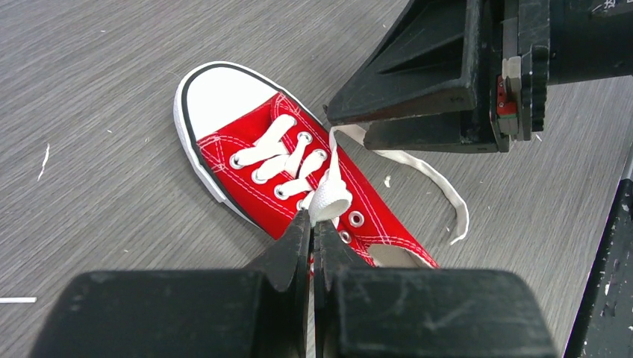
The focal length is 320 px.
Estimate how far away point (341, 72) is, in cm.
29.3
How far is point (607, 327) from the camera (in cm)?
26.8
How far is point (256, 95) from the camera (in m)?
0.215
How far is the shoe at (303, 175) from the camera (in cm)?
19.8
